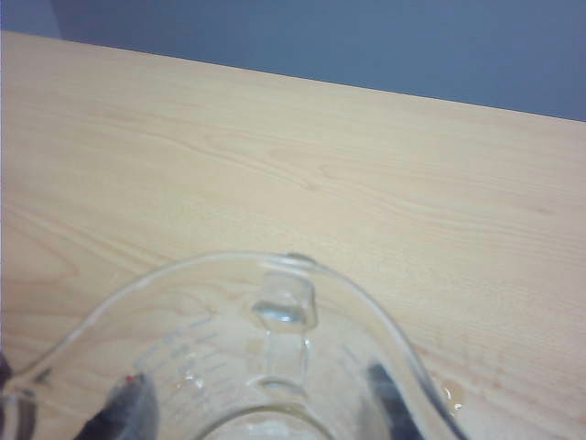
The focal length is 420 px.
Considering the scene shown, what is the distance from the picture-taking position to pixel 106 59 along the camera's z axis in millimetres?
560

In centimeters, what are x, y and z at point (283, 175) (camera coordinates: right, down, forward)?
(-1.2, -3.4, 32.8)

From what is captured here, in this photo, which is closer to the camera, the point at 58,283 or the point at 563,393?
the point at 563,393

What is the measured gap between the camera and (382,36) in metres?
0.45

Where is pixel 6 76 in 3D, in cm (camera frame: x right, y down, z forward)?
(-35.4, -17.3, 50.6)

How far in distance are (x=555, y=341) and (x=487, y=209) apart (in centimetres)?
11.2

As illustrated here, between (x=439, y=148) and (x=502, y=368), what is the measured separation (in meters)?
0.22

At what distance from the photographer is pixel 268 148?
1.192 feet

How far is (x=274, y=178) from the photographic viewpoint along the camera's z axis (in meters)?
0.33

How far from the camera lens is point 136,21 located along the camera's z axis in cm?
55.7

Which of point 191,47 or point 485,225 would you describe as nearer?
point 485,225

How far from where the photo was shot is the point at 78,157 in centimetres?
34.7

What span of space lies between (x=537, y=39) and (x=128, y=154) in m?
0.39

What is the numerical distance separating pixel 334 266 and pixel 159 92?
32.9cm

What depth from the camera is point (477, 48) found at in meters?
0.42

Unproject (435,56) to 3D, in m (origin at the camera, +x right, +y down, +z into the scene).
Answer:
(0.143, -0.170, 0.437)

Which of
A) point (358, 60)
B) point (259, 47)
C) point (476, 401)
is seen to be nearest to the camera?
point (476, 401)

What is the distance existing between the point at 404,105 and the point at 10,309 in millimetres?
386

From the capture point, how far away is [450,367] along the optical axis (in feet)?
0.63

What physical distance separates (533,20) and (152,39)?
1.490 ft

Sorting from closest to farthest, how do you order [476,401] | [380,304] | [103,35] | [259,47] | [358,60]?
1. [476,401]
2. [380,304]
3. [358,60]
4. [259,47]
5. [103,35]

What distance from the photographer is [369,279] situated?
23.8cm

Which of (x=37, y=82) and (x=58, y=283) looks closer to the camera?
(x=58, y=283)
